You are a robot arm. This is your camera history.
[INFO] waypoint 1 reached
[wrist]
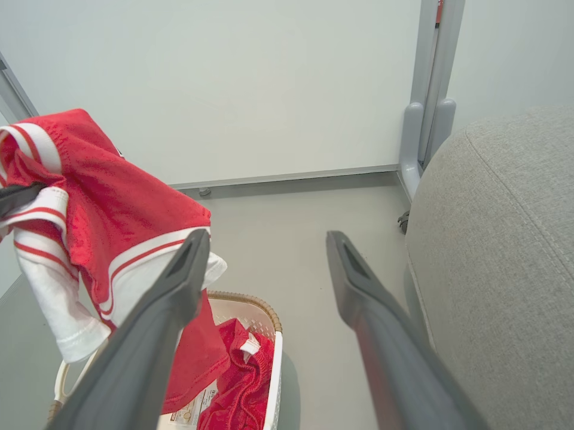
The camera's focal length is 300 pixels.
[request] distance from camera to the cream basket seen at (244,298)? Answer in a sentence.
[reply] The cream basket seen at (244,298) sits about 43.7 cm away.
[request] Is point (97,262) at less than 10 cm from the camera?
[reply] no
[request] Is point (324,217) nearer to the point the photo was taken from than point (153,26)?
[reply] no
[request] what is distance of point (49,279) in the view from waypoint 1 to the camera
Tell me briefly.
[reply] Around 16.7 cm.
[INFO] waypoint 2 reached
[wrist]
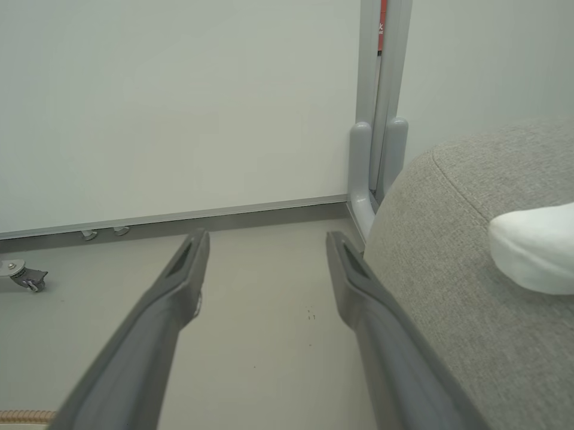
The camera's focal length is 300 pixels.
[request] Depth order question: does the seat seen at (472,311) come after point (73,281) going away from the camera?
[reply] no
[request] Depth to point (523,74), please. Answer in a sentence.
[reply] It's 53.6 cm away.
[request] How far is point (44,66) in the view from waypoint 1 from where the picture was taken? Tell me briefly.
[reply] Somewhere near 63.8 cm.
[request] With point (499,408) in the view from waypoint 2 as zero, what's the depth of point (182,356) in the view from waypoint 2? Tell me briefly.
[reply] 32.1 cm, approximately.
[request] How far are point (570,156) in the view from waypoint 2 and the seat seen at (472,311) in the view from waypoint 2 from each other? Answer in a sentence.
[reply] It's about 11.9 cm.
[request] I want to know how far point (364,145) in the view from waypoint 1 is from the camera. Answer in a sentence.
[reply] Its depth is about 75.8 cm.
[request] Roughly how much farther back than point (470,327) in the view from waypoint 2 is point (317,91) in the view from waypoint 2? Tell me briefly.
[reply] 35.9 cm farther.
